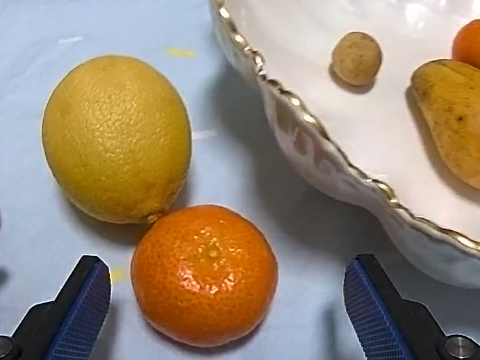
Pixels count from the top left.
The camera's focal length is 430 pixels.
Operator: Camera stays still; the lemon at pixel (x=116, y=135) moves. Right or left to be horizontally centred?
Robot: right
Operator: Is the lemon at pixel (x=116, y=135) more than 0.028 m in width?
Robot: yes
